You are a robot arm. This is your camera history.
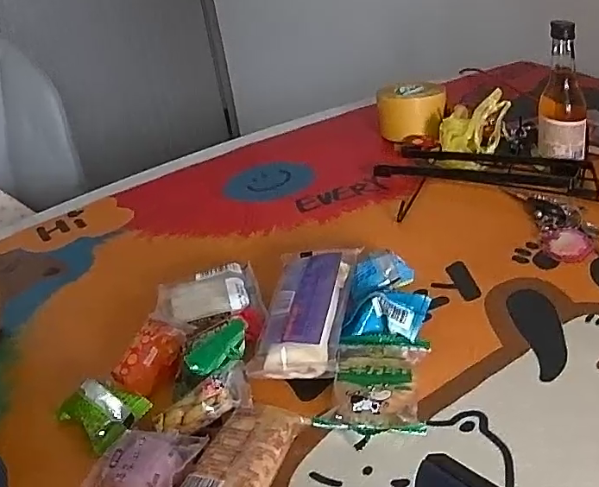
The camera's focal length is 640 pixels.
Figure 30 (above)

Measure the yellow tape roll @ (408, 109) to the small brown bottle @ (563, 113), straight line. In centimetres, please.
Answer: about 17.1 centimetres
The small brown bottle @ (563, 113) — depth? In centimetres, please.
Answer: about 59.0 centimetres
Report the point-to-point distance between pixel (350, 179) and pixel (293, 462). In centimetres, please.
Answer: about 35.6 centimetres
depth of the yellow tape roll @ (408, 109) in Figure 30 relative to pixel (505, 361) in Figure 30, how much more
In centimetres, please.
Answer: about 29.0 centimetres
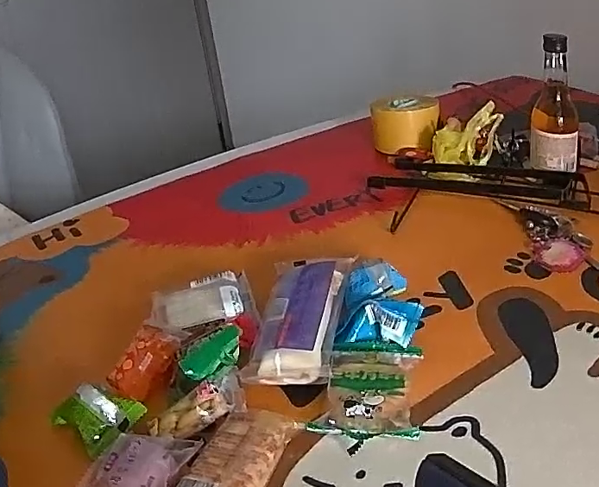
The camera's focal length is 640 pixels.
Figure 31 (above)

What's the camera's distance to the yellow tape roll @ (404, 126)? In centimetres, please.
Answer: about 69.3 centimetres
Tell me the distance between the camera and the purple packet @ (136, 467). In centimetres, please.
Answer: about 32.3 centimetres
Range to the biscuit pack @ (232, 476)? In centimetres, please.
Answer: about 31.4 centimetres
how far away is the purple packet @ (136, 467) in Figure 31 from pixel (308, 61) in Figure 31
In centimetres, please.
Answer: about 146.4 centimetres
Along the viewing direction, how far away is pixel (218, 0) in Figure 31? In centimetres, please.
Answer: about 199.9 centimetres
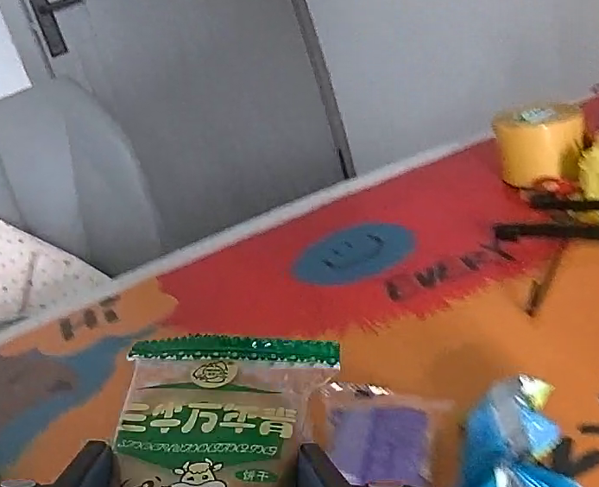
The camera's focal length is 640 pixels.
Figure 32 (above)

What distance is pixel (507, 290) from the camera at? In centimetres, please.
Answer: about 38.6 centimetres
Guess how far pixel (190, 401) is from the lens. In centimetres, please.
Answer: about 14.3 centimetres
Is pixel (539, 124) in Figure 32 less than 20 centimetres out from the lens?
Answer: no
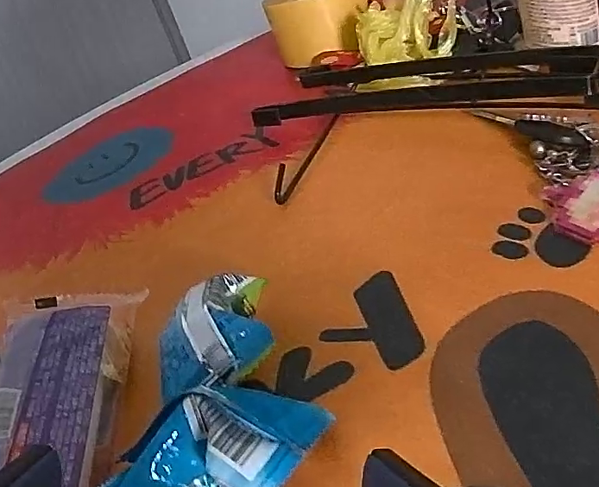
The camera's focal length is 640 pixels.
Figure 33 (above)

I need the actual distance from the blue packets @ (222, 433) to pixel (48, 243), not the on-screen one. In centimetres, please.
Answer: about 22.7 centimetres
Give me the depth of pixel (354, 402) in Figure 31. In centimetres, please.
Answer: about 35.7 centimetres
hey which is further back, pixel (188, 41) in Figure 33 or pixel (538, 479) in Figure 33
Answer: pixel (188, 41) in Figure 33
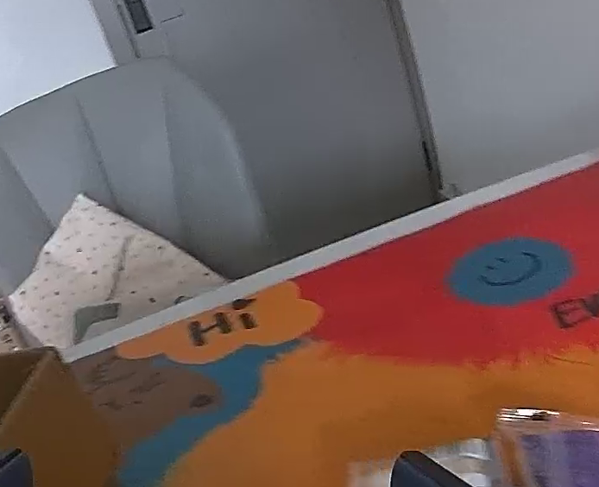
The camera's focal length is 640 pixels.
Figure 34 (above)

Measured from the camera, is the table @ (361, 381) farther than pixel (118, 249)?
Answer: no
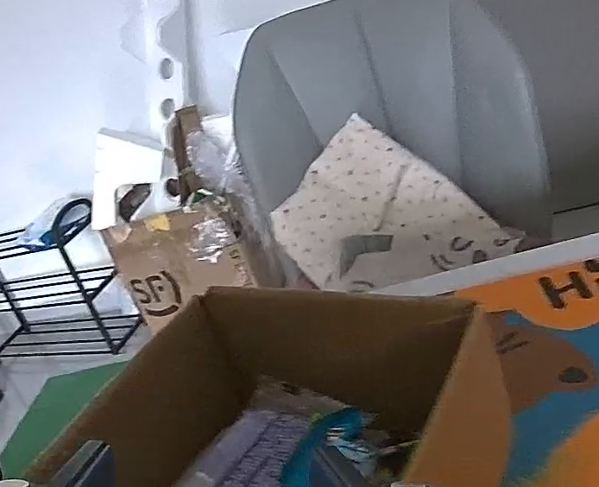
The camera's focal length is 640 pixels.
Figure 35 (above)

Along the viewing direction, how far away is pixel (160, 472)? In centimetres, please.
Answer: about 30.3 centimetres
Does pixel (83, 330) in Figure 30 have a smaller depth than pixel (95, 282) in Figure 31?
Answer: yes
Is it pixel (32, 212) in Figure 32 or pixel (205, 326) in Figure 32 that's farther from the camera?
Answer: pixel (32, 212) in Figure 32
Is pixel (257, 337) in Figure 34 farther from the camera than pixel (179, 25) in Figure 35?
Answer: no
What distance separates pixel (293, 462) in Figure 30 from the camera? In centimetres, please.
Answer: about 34.5 centimetres
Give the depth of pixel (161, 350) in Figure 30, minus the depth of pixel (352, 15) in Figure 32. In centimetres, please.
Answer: -126.8 centimetres
